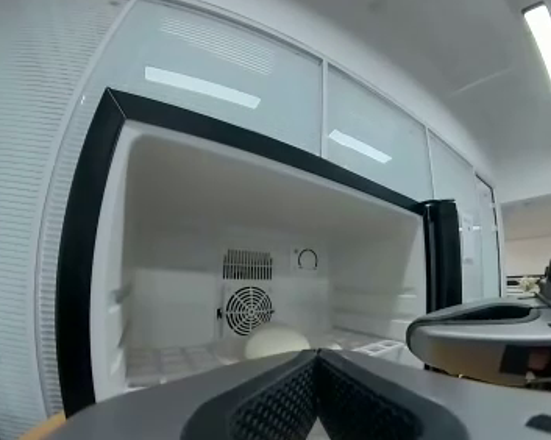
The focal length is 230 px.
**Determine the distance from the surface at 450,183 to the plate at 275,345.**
The distance of the surface at 450,183 from the plate at 275,345 is about 2.27 meters.

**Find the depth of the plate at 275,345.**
Relative to the camera, the plate at 275,345 sits at a depth of 0.22 meters.

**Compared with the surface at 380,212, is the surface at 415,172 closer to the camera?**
no

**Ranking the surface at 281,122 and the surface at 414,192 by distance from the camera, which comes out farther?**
Measured from the camera, the farther of the surface at 281,122 and the surface at 414,192 is the surface at 414,192.

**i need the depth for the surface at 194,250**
From where the picture was taken, the surface at 194,250 is about 0.34 meters away.

